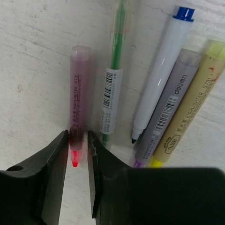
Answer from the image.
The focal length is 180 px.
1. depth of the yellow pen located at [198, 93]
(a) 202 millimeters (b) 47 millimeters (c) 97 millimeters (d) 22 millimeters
c
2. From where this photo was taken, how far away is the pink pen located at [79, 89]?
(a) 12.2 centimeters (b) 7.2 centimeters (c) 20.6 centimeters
a
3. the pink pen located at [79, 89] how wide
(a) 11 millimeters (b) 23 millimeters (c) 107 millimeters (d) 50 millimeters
a
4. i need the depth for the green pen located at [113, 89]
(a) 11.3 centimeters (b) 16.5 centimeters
a
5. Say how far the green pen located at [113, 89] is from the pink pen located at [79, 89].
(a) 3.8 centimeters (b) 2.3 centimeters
b
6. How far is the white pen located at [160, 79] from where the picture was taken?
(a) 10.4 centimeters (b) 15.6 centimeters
a
